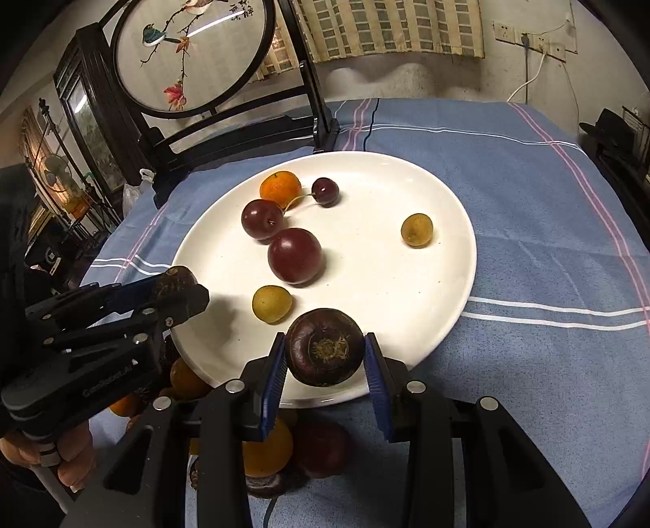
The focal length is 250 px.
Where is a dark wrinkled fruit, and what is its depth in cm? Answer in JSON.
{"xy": [326, 345], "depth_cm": 10.6}
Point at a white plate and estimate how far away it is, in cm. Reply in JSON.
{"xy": [405, 294], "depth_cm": 16.7}
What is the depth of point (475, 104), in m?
0.357
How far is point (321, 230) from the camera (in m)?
0.226
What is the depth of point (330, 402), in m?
0.109
